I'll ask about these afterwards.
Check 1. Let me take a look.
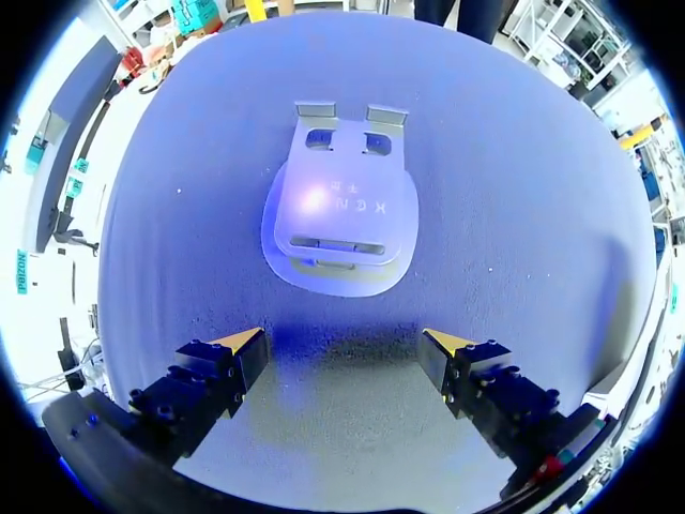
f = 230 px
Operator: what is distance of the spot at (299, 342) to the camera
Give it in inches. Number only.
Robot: 4.3
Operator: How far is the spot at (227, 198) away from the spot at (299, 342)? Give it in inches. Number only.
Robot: 3.6
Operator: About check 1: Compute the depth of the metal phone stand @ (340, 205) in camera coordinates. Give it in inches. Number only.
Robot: 3.9
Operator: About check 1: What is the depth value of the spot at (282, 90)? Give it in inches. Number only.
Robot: 5.2
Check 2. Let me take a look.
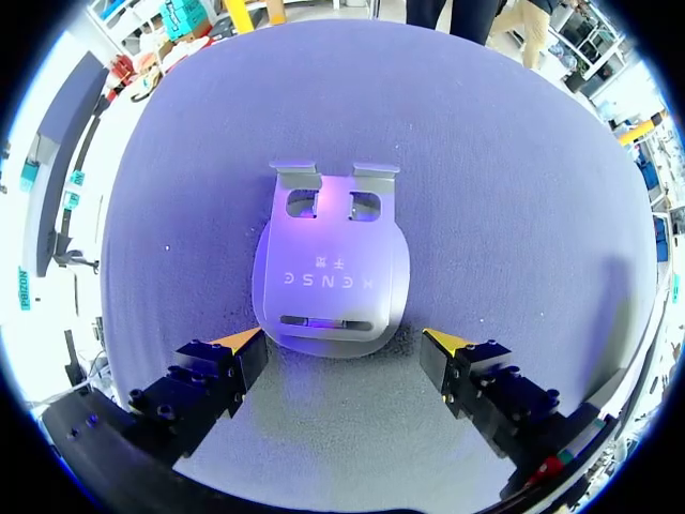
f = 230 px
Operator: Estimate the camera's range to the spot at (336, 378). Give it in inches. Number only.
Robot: 4.4
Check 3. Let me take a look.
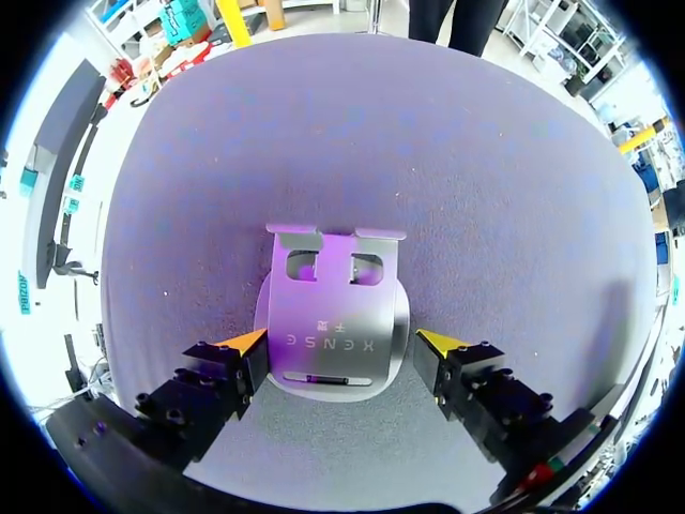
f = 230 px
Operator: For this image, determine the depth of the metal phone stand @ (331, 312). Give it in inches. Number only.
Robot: 3.9
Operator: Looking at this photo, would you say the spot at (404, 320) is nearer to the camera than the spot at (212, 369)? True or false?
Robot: false
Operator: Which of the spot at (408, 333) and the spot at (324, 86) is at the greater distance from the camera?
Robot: spot at (324, 86)
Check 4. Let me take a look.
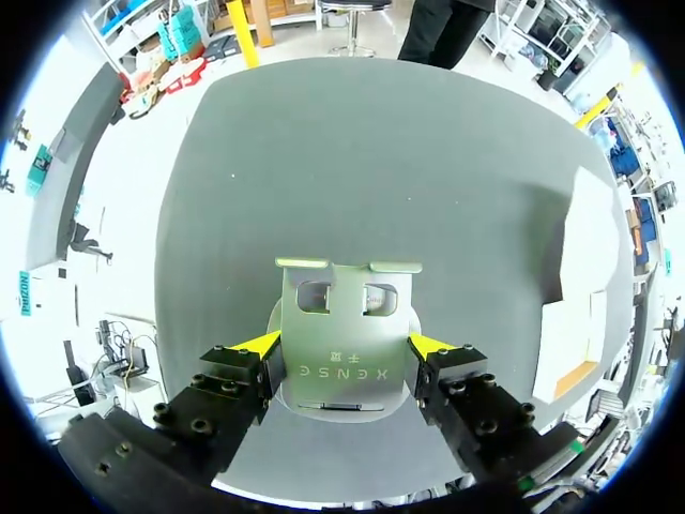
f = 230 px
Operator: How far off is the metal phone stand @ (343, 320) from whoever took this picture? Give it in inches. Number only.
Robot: 3.8
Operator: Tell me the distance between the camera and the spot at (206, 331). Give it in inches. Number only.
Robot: 8.0
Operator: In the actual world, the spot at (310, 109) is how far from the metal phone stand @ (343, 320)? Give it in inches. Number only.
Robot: 10.9
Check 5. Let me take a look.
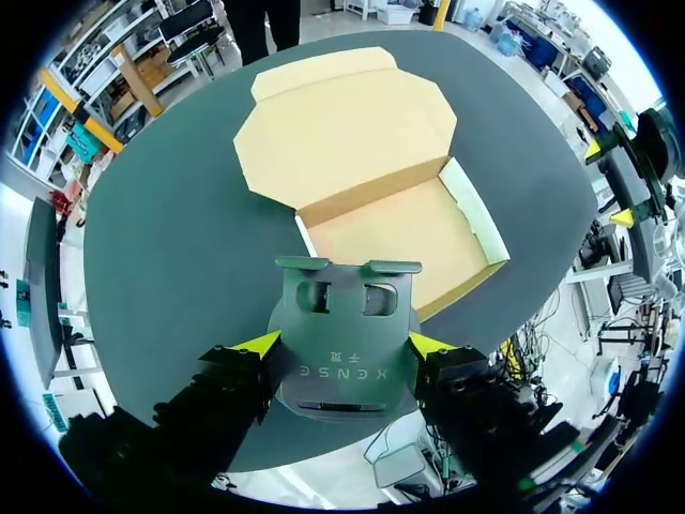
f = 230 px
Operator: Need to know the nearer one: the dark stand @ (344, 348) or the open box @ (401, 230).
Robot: dark stand
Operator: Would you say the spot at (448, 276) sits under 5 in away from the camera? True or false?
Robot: false
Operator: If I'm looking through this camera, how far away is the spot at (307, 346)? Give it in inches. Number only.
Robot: 3.5
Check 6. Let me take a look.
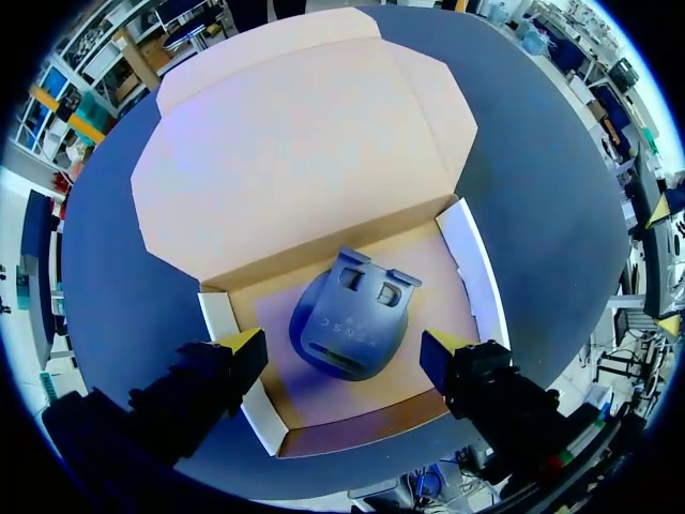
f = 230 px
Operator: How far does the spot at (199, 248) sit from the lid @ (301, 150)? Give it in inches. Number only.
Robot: 3.5
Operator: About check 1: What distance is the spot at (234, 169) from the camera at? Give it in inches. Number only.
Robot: 4.8
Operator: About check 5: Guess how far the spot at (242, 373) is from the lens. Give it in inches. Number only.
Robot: 2.5
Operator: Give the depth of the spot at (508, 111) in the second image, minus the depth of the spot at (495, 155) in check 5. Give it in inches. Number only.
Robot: -5.8
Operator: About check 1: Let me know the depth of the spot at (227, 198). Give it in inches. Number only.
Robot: 4.7
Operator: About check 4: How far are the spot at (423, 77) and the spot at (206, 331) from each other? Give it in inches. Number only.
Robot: 19.0
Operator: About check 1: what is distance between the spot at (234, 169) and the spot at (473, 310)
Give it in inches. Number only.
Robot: 6.5
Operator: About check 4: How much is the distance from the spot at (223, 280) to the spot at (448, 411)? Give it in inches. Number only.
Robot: 9.0
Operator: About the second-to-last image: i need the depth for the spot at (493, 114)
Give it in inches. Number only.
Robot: 11.9
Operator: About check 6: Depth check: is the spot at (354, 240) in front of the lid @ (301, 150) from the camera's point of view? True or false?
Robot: false
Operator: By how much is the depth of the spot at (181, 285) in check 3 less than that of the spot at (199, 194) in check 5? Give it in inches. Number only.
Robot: 5.9
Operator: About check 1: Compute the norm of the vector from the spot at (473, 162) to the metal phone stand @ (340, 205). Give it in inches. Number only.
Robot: 3.9
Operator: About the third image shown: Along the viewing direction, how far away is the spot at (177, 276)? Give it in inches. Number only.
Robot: 4.6
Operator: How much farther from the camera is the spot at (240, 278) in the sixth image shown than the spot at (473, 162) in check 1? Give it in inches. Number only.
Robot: 0.9
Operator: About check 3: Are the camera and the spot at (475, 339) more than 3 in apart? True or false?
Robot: true
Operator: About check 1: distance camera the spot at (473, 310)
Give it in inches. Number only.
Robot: 4.4
